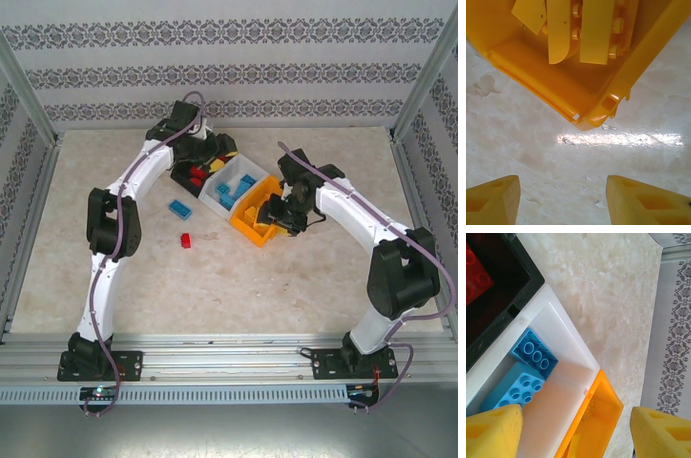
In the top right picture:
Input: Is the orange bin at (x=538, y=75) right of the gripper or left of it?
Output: left
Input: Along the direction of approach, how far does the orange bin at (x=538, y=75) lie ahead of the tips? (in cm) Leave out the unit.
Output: 9.2
